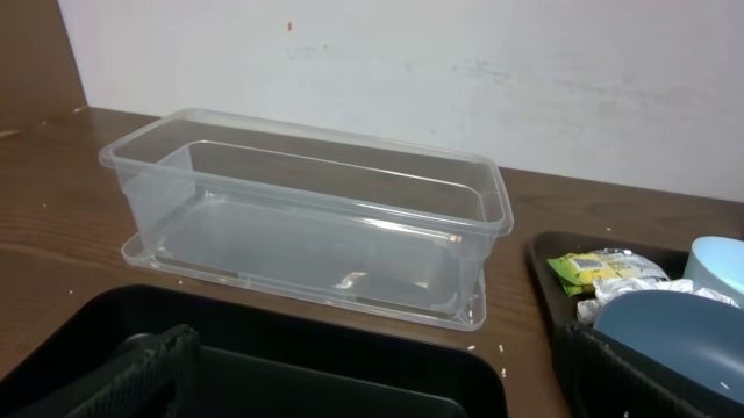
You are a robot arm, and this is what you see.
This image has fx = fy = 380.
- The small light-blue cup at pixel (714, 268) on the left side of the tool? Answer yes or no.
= No
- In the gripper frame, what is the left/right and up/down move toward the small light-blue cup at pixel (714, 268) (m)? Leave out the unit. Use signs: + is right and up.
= (0.315, -0.129)
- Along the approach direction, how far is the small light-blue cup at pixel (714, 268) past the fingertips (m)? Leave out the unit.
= 0.217
